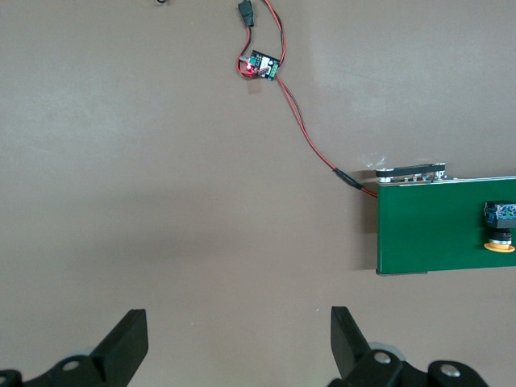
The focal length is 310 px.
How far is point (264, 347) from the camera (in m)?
0.63
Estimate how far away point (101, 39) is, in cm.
52.0
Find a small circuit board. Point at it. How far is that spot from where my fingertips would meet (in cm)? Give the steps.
Where the fingertips would meet: at (240, 315), depth ≈ 16.4 cm
Small circuit board: at (260, 64), depth ≈ 51.4 cm
Ahead = object depth - fingertip depth = 51.4 - 16.4 = 35.0 cm
Right of the fingertips ≈ 1.1 cm
Down from the fingertips ≈ -28.2 cm
Total distance = √(ahead² + right² + down²) = √(35.0² + 1.1² + (-28.2)²) = 45.0 cm
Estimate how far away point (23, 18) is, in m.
0.52
